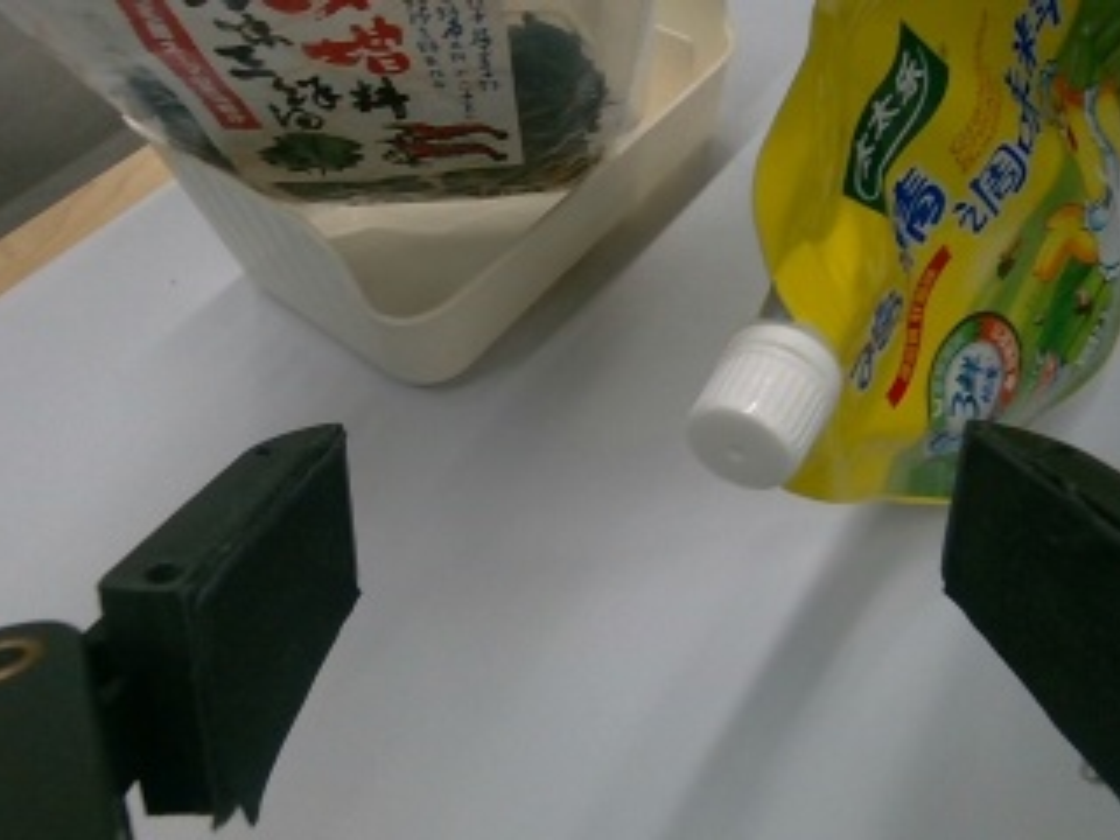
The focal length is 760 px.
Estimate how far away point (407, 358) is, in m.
0.28
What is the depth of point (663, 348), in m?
0.31
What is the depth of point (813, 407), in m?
0.12
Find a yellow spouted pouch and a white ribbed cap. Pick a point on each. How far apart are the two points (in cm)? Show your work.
Yellow spouted pouch: at (946, 197), depth ≈ 16.4 cm
White ribbed cap: at (761, 411), depth ≈ 11.9 cm
Gap across the image ≈ 7.0 cm
Depth gap = 16.4 − 11.9 = 4.5 cm
Straight-line distance = √(gap across the image² + depth gap²) = √(7.0² + 4.5²) = 8.3 cm
